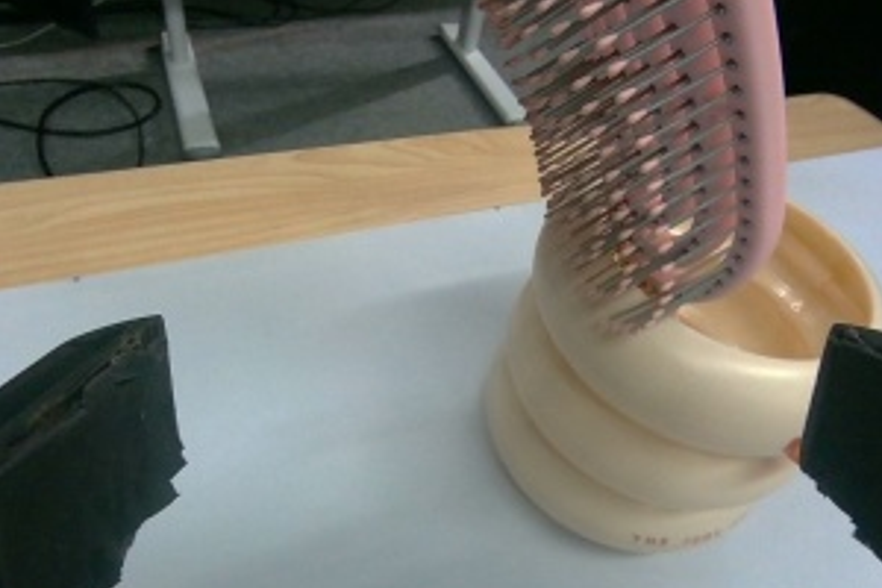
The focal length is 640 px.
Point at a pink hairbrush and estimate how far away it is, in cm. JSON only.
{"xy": [642, 45], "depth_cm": 10.8}
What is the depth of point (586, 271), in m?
0.162
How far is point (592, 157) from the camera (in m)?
0.131
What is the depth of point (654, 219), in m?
0.132
